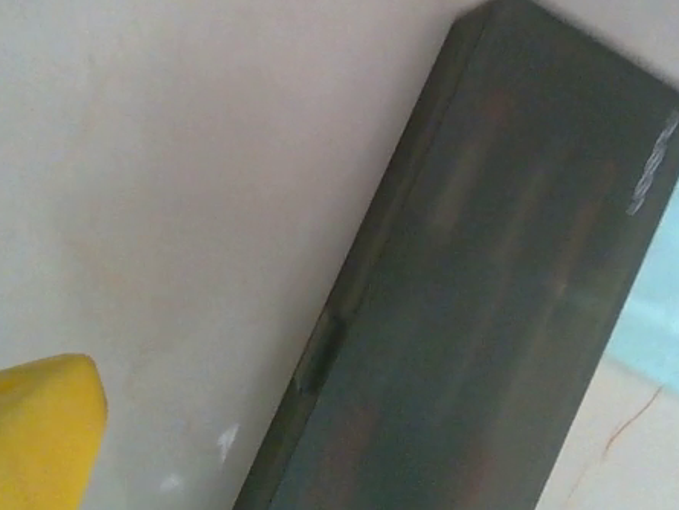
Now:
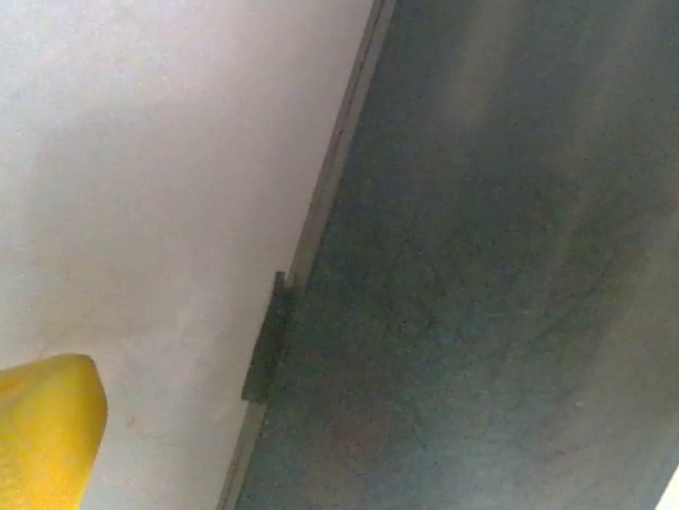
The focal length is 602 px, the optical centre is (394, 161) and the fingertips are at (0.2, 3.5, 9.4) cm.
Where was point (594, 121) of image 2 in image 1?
[514, 231]
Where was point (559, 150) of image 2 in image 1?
[495, 247]
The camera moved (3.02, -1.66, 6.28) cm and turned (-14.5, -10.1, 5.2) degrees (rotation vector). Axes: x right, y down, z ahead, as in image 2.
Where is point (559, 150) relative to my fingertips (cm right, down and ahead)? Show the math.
In image 1: (495, 247)
Lens distortion: small
Without the rotation = (495, 247) rotated by (14.5, 10.1, -5.2) degrees = (609, 79)
Disparity in y = 79 − 150 = -71 px
Pixels from centre = 79 − 161 = -82 px
Depth = (focal length × move down − pixels from centre × move ahead) / disparity = (602 × (-1.66) − (-82) × 6.28) / (-71) = (-999.32 − (-514.96)) / (-71) = -484.36 / (-71) = 6.8 cm
Right of the camera = (x − centre x) × depth / focal length = (559 − 394) × 6.8 / 602 = 1.9 cm
Down from the camera = (y − centre y) × depth / focal length = (150 − 161) × 6.8 / 602 = -0.1 cm
Offset = (right, down, depth) − fingertips = (1.9, -0.1, 6.8) − (0.2, 3.5, 9.4) = (1.7, -3.6, -2.6) cm
Is that point where the fingertips would close? no
